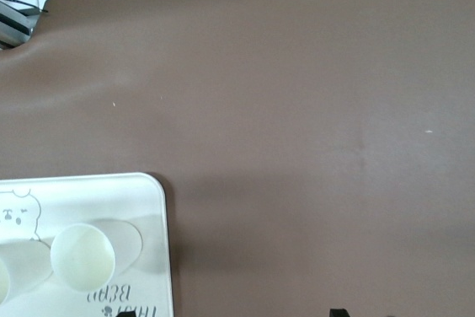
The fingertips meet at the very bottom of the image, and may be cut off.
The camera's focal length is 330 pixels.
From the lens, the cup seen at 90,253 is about 0.366 metres away.
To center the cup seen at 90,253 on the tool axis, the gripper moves 0.173 metres to the left and 0.028 metres down.
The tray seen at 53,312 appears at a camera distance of 0.449 metres.
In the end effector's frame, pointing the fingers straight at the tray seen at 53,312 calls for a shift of 0.266 metres to the left and 0.134 metres down.
